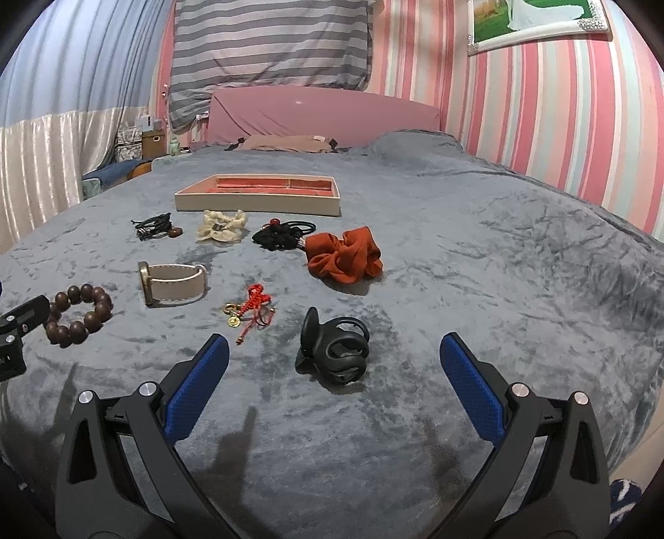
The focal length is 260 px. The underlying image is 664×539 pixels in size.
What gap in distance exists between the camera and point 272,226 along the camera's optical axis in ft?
1.152

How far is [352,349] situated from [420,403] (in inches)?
2.45

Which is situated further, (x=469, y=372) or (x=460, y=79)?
(x=460, y=79)

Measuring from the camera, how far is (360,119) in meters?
1.845

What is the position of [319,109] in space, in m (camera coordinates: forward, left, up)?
(1.804, 0.099, 1.250)

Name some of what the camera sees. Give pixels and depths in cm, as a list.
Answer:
- pink headboard [324, 116]: 182.7 cm
- orange scrunchie [345, 255]: 25.3 cm

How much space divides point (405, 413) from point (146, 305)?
0.244 metres

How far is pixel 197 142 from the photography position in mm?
1848

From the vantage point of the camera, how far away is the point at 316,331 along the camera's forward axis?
161mm

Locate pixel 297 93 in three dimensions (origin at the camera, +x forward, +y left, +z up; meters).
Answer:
(1.746, 0.279, 1.389)

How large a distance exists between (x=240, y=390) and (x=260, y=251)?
0.643 ft

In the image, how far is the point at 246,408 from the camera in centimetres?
13.3

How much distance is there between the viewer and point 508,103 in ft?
3.430

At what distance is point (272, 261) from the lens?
0.296 meters

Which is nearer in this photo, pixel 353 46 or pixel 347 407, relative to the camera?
pixel 347 407

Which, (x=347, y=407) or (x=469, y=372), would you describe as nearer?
(x=469, y=372)

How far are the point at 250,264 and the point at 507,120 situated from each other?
1.654 m

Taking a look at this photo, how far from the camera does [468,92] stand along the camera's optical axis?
4.693 feet
